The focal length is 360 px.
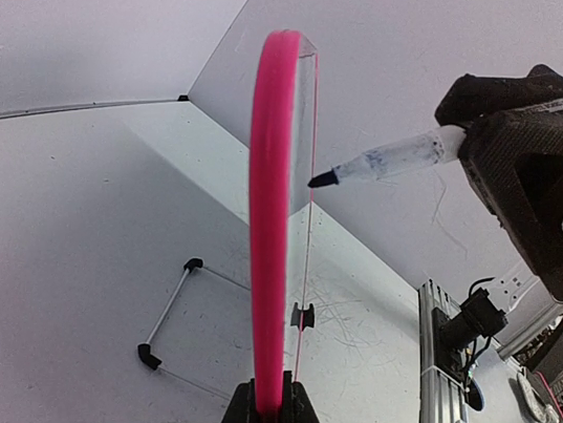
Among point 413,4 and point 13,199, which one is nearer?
point 13,199

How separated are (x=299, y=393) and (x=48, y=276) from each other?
290mm

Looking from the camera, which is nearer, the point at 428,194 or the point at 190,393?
the point at 190,393

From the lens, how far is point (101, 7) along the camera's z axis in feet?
1.42

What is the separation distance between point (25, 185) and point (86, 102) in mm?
289

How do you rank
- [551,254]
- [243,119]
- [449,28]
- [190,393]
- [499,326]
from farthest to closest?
[243,119] → [449,28] → [499,326] → [190,393] → [551,254]

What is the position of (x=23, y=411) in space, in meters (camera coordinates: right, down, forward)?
(-0.180, 0.141, 0.177)

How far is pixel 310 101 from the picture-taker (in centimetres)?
76.6

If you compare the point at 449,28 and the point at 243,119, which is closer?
the point at 449,28

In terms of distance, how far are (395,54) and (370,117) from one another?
0.488 ft

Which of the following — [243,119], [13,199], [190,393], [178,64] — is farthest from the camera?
[243,119]

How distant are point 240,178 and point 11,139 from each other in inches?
16.08

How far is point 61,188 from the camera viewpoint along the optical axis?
0.36 metres

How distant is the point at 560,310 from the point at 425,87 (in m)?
0.65

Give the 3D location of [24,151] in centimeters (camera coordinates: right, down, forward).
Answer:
(-32.1, -7.5, 36.3)

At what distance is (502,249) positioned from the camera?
71.9cm

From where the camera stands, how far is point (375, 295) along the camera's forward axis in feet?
2.09

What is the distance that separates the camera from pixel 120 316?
0.976 feet

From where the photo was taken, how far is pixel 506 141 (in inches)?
3.19

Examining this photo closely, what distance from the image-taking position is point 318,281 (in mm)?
554

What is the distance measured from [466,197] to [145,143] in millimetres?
659

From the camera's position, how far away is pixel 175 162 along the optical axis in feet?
1.87

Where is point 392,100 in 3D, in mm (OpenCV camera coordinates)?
(237, -236, 710)
